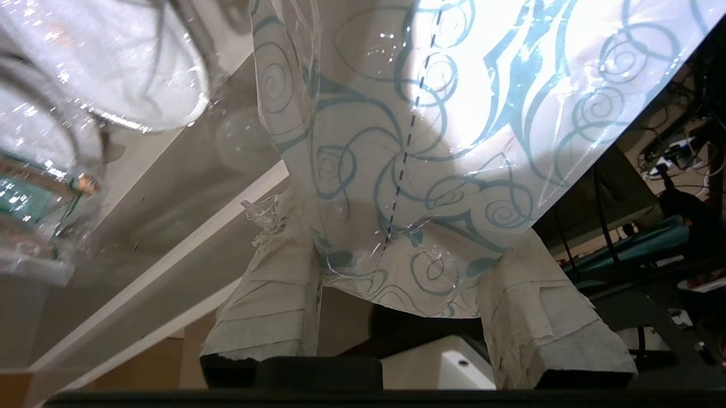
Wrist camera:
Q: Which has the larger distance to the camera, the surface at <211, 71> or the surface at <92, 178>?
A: the surface at <92, 178>
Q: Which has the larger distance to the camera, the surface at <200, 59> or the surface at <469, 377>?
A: the surface at <469, 377>
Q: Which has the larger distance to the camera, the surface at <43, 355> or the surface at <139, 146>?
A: the surface at <43, 355>
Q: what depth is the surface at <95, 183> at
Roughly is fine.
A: 367 mm
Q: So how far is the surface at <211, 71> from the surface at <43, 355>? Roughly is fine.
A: 595 mm
